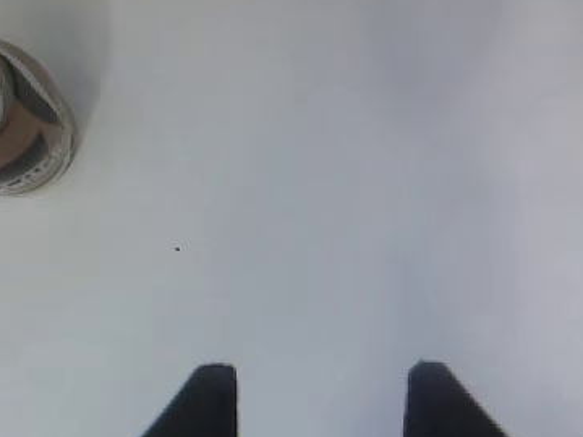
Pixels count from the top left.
**Checking: how far is the spot at pixel (203, 434) from the spot at pixel (415, 115)?
1) 338 millimetres 2) 697 millimetres**
1)

**Tell me the distance from the viewpoint to the spot at pixel (214, 170).
1) 205 millimetres 2) 398 millimetres**
2)

**The spot at pixel (421, 127) is how far from the camera?
1) 415 millimetres 2) 197 millimetres**
1)

**What is the depth value of the spot at pixel (415, 115)?
1) 1057 millimetres 2) 663 millimetres 3) 260 millimetres 4) 415 millimetres**
4)

**Camera-to-spot at pixel (407, 222) range?
1) 412 millimetres 2) 831 millimetres**
1)

**How far into the scene is the spot at pixel (80, 376), counting from the camera?
1) 125 millimetres 2) 219 millimetres 3) 385 millimetres 4) 71 millimetres**
3)

**checking depth order, the spot at pixel (507, 337) or the spot at pixel (203, 434) nearer the camera?
1) the spot at pixel (203, 434) 2) the spot at pixel (507, 337)**
1)

